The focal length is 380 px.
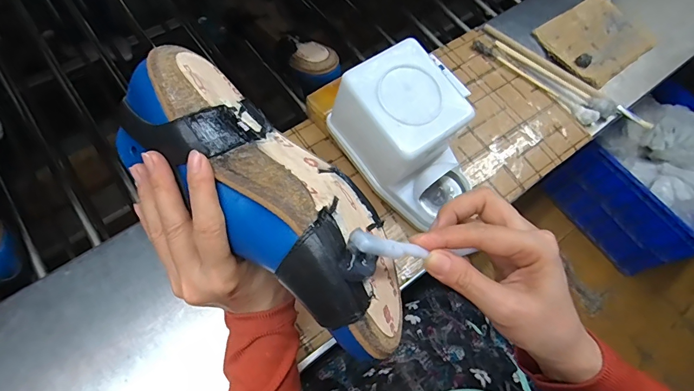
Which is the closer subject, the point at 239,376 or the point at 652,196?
the point at 239,376

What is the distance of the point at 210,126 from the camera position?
0.23 metres

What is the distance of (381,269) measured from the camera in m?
0.24

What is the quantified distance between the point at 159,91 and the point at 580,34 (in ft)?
2.10

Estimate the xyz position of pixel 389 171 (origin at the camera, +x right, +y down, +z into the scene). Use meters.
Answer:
(0.046, -0.026, 0.416)

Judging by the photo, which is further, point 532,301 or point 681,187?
point 681,187

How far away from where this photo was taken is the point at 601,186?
1.19 metres

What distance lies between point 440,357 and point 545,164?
279 millimetres

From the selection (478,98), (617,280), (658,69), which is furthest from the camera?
(617,280)

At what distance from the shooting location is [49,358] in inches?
14.61

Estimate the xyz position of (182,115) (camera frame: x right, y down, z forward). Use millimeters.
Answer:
(-97, -47, 224)

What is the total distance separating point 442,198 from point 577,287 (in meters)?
1.16

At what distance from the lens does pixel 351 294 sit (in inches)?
7.86

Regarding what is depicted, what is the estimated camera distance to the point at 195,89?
230 mm

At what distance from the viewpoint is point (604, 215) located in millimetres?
1240

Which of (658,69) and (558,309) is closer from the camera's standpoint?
(558,309)

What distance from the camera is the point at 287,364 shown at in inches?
11.55

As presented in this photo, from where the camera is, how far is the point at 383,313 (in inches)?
8.74

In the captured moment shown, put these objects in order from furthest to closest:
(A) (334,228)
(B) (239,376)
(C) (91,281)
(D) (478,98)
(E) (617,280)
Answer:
(E) (617,280), (D) (478,98), (C) (91,281), (B) (239,376), (A) (334,228)

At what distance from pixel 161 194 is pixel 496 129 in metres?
0.43

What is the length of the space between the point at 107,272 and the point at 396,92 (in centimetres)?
35.5

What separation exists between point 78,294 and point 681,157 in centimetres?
149.1

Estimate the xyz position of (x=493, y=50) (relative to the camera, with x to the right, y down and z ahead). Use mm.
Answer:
(216, -215, 565)
